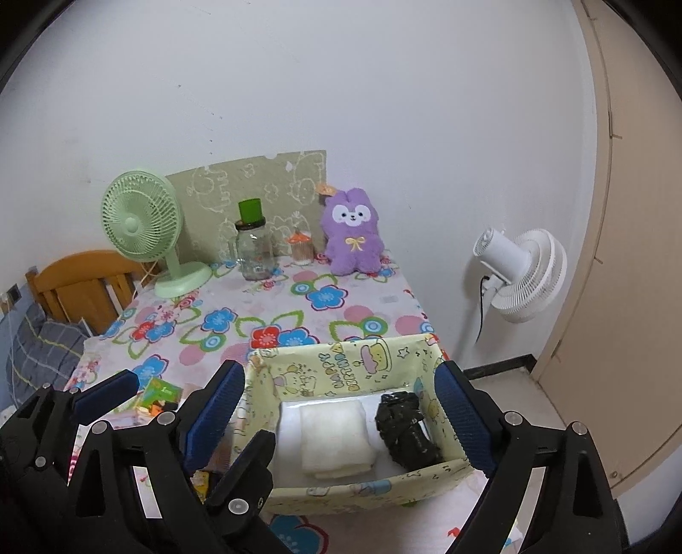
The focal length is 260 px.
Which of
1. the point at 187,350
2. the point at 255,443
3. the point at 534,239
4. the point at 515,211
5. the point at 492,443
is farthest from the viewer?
the point at 515,211

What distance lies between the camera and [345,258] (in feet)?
1.907

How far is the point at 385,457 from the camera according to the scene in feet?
0.752

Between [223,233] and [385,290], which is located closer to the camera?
[385,290]

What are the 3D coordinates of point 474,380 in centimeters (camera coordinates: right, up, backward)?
(68.0, -44.2, -114.2)

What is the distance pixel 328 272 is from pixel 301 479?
0.466 m

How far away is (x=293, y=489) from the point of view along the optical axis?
140 mm

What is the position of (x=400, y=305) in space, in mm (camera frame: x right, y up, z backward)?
(115, -26, -489)

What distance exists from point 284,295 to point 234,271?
207mm

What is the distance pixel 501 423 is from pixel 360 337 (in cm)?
35.4

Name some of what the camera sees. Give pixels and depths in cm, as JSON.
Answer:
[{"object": "box", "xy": [341, 367], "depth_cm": 27.3}]

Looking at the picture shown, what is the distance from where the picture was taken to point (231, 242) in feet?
2.261

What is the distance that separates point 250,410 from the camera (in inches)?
8.14

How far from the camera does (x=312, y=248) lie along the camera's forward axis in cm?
65.8

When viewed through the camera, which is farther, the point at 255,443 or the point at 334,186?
the point at 334,186

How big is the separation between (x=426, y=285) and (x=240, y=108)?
75.1cm

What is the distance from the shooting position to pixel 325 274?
60.7 cm

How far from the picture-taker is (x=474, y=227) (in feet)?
2.366
